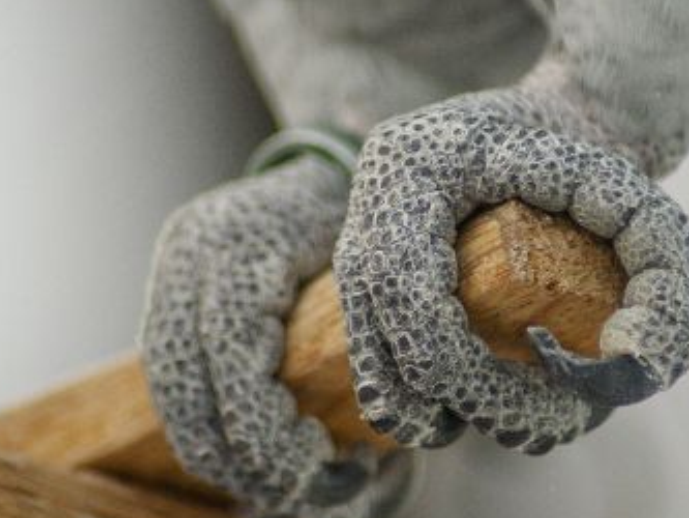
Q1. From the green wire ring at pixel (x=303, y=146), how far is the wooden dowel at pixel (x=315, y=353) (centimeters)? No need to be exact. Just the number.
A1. 4

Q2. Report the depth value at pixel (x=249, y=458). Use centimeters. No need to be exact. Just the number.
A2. 21

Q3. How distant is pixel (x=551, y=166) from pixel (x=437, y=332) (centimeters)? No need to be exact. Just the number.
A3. 2

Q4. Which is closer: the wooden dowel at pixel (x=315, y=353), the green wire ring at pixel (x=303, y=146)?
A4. wooden dowel

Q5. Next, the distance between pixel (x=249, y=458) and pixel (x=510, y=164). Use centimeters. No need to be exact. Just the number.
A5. 4

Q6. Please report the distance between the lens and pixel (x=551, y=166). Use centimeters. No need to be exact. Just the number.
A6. 19

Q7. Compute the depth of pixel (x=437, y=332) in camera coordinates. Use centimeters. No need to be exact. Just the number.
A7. 19

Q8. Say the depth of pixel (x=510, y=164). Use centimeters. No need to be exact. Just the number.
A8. 19

